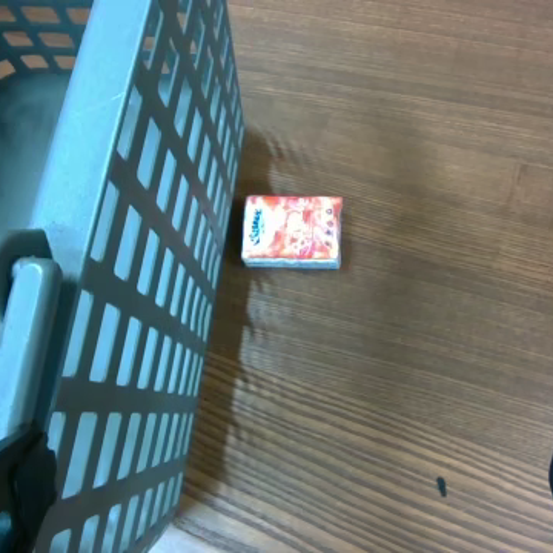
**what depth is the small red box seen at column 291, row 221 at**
37.1 centimetres

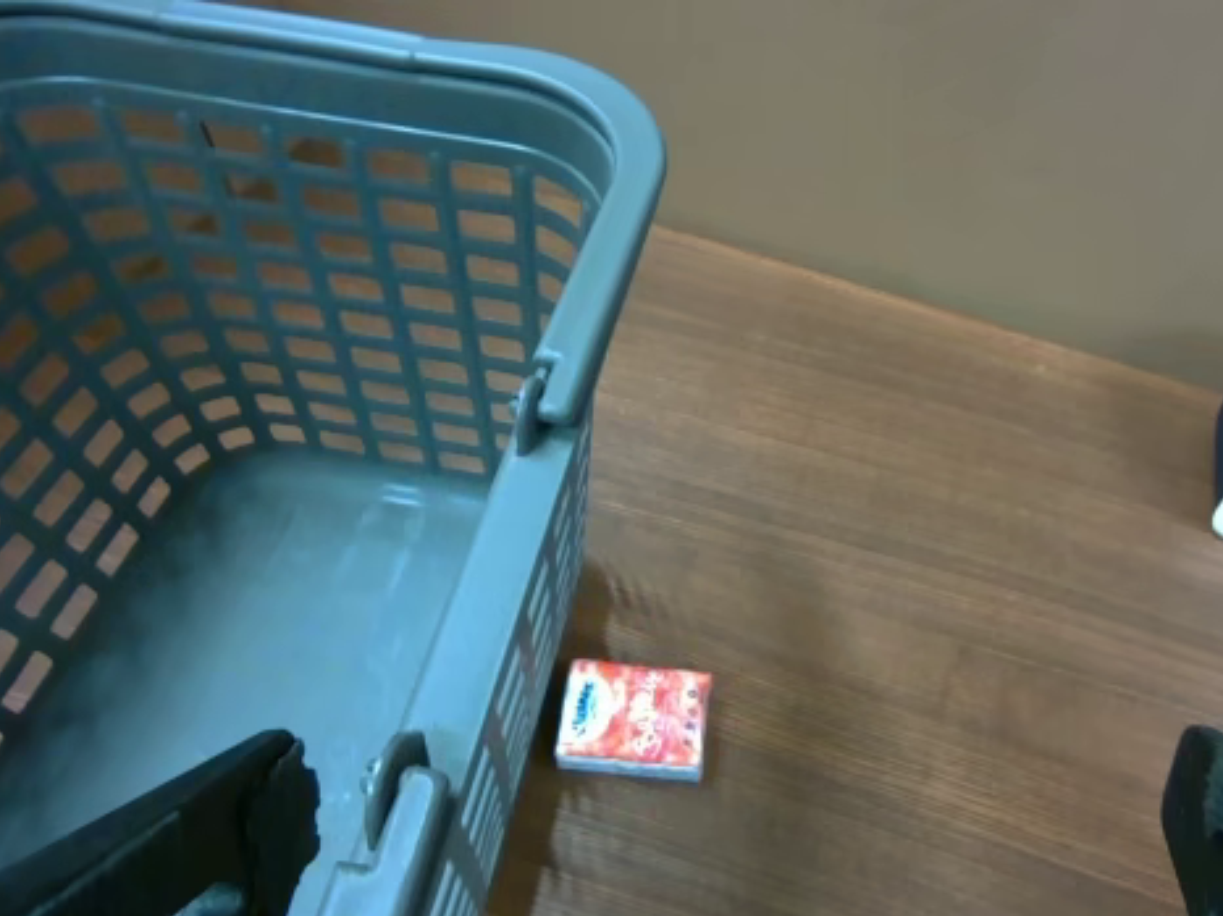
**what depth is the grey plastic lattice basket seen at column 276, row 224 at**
37.8 centimetres

